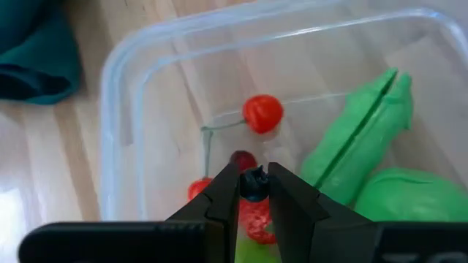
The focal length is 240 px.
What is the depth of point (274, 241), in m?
0.11
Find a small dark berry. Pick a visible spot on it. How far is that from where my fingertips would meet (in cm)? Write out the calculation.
Where the fingertips would meet: at (257, 175), depth ≈ 11.0 cm
Small dark berry: at (254, 181), depth ≈ 9.3 cm
Ahead = object depth - fingertip depth = 9.3 - 11.0 = -1.7 cm
Right of the fingertips ≈ -0.3 cm
Down from the fingertips ≈ 0.0 cm
Straight-line distance = sqrt(ahead^2 + right^2 + down^2) = sqrt((-1.7)^2 + (-0.3)^2 + 0.0^2) = 1.7 cm
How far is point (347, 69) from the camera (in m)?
0.16
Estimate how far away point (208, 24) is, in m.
0.18
